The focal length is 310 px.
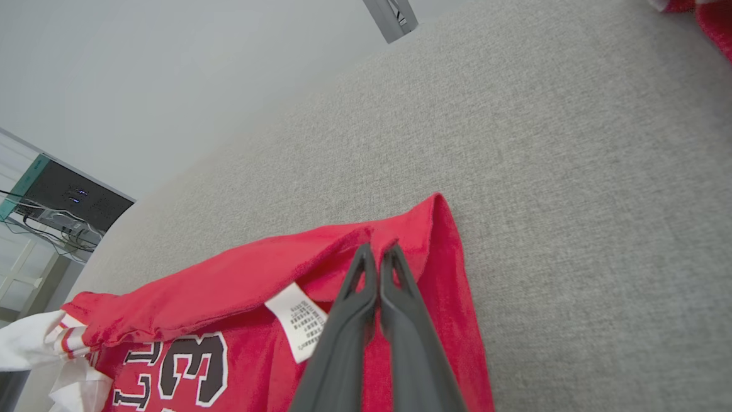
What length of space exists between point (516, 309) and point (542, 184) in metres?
0.06

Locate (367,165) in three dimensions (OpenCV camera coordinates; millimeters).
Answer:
(1, -28, 219)

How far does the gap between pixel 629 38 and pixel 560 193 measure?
0.10 m

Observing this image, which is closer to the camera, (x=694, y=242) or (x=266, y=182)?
(x=694, y=242)

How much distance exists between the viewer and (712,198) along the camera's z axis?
0.10 meters

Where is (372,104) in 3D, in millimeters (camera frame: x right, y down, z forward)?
(5, -85, 264)

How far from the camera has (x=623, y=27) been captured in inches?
6.60

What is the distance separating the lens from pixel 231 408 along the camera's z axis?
6.52 inches

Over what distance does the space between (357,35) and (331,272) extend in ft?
1.87

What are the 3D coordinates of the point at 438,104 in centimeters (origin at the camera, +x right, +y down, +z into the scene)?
(4.9, -6.9, 21.5)

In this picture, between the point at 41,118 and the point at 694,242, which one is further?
the point at 41,118

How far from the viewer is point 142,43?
0.64 meters

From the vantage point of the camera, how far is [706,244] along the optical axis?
3.91 inches

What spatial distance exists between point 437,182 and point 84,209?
1.95 metres

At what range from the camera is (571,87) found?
0.16 metres

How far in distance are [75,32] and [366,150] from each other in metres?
0.76

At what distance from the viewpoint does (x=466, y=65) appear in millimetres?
224

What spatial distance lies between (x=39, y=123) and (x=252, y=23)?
0.68m

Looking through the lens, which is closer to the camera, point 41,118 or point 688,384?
point 688,384

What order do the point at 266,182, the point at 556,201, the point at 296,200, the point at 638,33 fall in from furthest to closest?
the point at 266,182 > the point at 296,200 > the point at 638,33 > the point at 556,201

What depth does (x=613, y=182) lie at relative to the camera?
12.6cm

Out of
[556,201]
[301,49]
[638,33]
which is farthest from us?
[301,49]

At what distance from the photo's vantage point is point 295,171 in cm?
27.1
